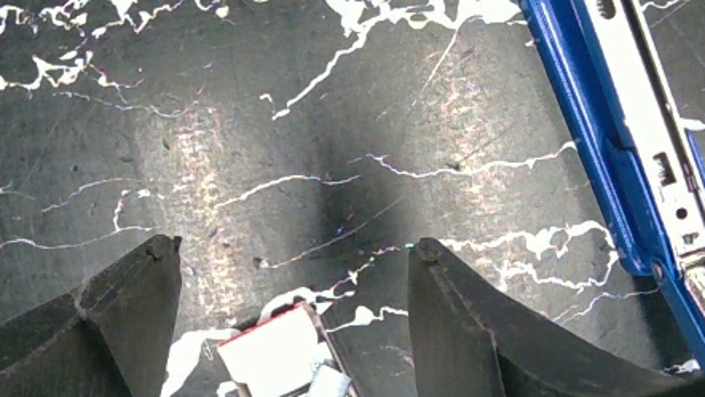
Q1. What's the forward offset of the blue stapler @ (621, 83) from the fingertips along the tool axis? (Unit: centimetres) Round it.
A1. 8

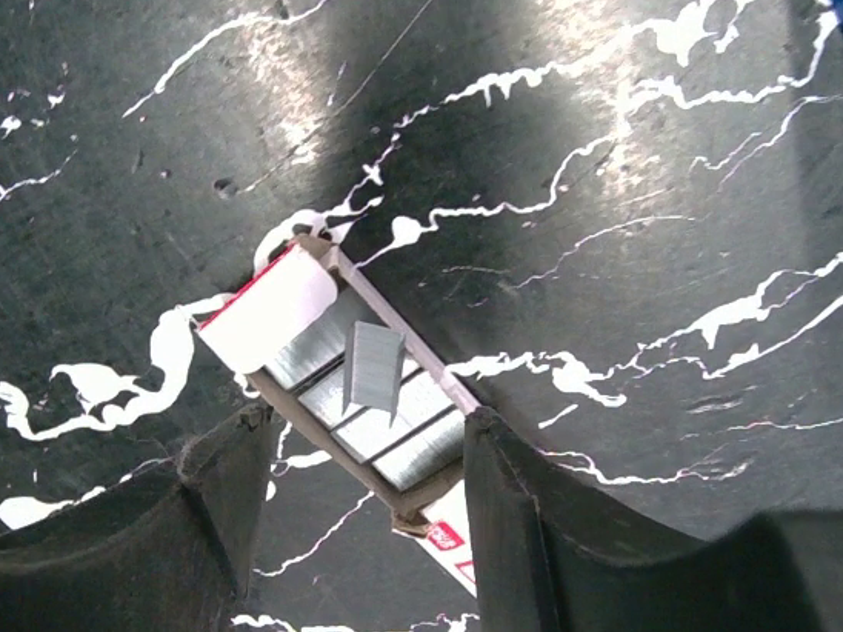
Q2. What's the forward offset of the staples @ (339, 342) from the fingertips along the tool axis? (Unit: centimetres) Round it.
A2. 2

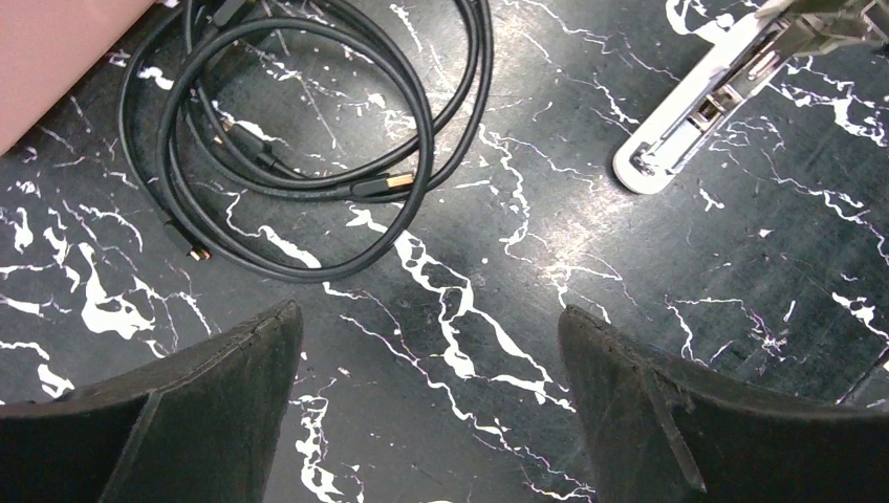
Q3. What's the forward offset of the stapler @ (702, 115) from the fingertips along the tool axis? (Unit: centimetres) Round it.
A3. 11

